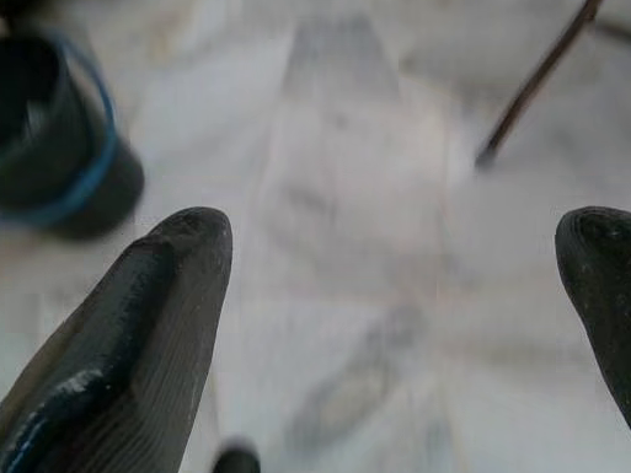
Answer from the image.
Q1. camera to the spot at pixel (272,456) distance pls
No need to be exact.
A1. 67 centimeters

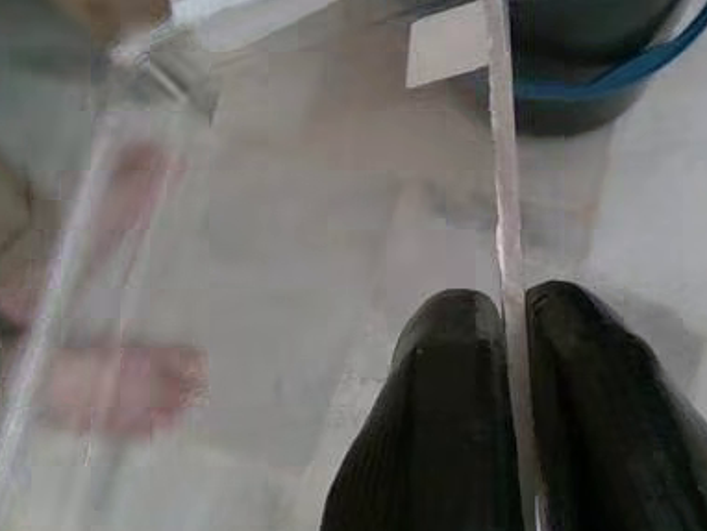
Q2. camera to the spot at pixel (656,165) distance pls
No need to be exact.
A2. 69 centimeters

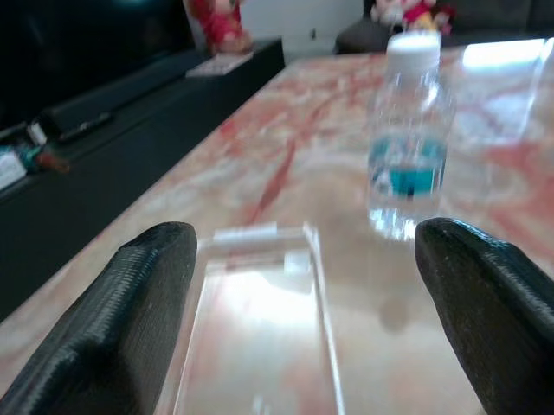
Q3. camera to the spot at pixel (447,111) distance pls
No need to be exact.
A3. 22 centimeters

